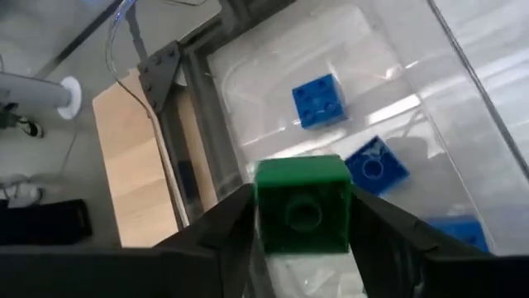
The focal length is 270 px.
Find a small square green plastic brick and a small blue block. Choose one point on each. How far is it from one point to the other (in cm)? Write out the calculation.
Small square green plastic brick: pixel (303, 187), depth ≈ 8.8 cm
Small blue block: pixel (316, 95), depth ≈ 19.7 cm
Gap across the image ≈ 5.9 cm
Depth gap = 19.7 − 8.8 = 10.9 cm
Distance = √(gap across the image² + depth gap²) = √(5.9² + 10.9²) = 12.4 cm
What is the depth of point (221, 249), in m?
0.064
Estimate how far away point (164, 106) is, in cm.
27.3
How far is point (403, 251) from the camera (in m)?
0.062
